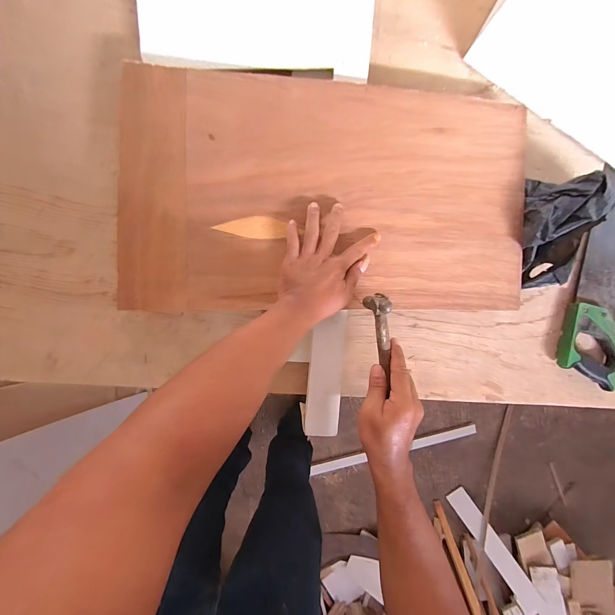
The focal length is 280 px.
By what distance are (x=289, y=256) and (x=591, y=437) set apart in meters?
1.743

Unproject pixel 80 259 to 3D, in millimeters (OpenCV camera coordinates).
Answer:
(-351, -75, 437)

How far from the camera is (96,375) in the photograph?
0.448 m

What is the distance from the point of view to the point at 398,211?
1.437 ft

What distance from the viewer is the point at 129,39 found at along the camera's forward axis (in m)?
0.432

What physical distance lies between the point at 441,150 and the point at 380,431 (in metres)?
0.420

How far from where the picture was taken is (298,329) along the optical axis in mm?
345

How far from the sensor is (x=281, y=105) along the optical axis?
408mm

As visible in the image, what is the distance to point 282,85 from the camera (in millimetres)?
406

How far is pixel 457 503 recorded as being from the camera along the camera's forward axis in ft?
3.982

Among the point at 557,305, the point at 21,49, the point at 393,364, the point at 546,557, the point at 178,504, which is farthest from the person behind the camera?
the point at 546,557

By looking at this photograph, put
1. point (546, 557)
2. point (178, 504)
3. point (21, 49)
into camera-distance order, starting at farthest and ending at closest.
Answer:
point (546, 557), point (21, 49), point (178, 504)

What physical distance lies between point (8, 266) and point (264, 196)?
15.81 inches

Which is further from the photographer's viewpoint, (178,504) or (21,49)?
(21,49)

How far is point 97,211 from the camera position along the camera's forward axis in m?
0.431

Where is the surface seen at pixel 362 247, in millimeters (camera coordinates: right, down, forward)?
(81, -89, 420)

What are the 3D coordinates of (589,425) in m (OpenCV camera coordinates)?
(1.289, 0.538, 1.292)

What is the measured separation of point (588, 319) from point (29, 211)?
0.932 m

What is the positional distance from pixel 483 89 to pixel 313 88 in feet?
1.021

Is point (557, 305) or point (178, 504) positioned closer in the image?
point (178, 504)

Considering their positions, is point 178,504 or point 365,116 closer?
point 178,504

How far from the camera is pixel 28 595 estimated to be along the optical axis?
12.0cm

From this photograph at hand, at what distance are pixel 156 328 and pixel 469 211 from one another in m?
0.529
